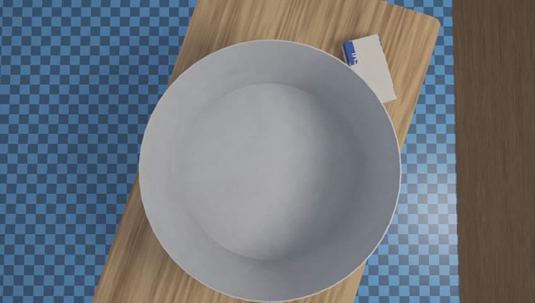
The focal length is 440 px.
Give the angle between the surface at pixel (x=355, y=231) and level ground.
about 81 degrees
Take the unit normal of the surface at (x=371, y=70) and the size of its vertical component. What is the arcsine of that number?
about 90 degrees
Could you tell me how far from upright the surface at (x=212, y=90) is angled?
about 9 degrees
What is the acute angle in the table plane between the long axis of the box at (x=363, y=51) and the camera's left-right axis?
about 75 degrees
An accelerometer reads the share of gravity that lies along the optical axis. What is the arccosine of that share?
about 3 degrees
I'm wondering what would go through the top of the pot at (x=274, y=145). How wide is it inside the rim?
about 24.9 centimetres
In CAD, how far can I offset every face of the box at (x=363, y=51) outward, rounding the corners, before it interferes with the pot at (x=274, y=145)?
about 2.1 centimetres
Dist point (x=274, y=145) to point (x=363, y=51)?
about 15.4 centimetres
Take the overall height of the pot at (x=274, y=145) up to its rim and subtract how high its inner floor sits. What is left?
about 11.4 centimetres
